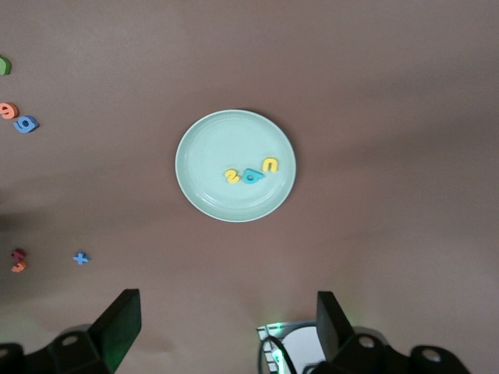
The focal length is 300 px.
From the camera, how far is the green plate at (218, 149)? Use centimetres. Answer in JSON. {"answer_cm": 50.7}
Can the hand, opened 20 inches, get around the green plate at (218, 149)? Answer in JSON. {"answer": true}
